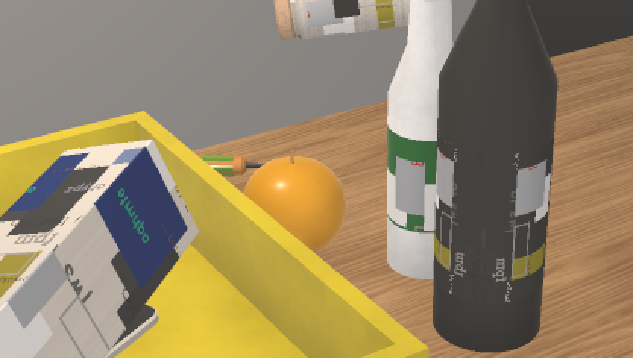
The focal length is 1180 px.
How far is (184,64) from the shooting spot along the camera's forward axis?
1456 millimetres

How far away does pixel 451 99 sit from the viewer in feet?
2.394

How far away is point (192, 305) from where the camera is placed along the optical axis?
854mm

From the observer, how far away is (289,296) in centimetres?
79.4

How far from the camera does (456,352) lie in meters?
0.799

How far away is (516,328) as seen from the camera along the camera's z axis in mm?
793
